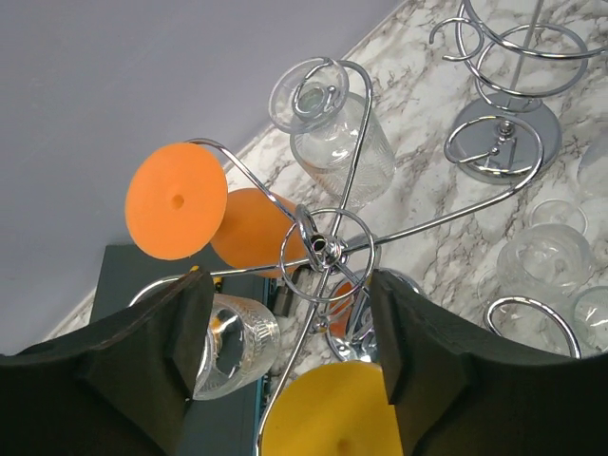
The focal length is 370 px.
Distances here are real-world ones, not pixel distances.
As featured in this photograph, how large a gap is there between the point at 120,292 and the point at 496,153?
0.594 meters

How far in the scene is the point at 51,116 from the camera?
1.416ft

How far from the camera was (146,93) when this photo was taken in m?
0.491

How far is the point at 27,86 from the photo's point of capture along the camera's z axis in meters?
0.398

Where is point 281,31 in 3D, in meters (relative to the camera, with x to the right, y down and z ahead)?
(-0.039, -0.307, 0.566)

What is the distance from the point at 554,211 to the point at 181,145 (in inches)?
19.16

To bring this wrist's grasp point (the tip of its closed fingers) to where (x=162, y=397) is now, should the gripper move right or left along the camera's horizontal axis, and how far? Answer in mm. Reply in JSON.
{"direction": "left", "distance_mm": 31}

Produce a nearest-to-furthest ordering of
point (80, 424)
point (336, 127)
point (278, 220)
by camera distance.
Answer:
point (80, 424)
point (336, 127)
point (278, 220)

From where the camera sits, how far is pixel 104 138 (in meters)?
0.494

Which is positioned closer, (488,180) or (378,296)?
(378,296)

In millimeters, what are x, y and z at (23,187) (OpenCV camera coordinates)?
(-357, -57, 463)

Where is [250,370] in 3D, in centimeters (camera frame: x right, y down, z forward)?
(-4.0, 9.7, 26.2)

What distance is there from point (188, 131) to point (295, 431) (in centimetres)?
50.8

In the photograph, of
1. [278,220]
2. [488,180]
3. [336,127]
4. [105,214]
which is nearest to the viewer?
[336,127]

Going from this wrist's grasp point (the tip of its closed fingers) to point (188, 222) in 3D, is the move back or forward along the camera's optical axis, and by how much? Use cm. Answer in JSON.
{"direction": "forward", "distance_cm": 7.9}

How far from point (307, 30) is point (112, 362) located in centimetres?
63.3

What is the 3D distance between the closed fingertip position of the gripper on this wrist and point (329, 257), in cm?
6.0

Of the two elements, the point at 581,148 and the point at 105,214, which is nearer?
the point at 581,148

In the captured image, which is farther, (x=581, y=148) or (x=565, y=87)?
(x=581, y=148)

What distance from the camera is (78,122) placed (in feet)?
1.499

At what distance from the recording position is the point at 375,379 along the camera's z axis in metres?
0.172

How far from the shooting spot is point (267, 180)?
0.628 m

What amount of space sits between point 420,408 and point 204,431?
468 millimetres

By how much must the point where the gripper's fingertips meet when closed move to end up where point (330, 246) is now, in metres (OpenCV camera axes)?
(0.019, -0.011, 0.054)

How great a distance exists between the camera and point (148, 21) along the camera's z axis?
434 mm

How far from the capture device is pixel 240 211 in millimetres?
295

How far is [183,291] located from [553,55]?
34.7cm
